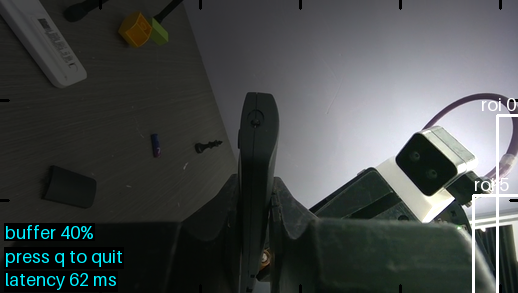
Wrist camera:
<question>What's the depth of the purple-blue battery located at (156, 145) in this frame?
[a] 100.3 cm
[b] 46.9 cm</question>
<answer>b</answer>
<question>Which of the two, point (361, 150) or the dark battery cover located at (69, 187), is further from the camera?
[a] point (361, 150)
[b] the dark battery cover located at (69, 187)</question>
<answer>a</answer>
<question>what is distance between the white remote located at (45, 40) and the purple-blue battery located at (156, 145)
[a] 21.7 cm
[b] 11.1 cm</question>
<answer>a</answer>
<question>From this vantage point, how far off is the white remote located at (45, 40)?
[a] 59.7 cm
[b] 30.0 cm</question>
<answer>b</answer>
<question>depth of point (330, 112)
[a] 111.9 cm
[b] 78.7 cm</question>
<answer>b</answer>
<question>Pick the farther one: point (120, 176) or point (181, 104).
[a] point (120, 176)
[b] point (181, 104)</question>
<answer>b</answer>
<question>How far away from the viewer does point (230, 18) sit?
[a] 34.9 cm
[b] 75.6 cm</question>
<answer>b</answer>
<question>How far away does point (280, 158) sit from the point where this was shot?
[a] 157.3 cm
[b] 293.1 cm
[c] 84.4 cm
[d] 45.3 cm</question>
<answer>c</answer>
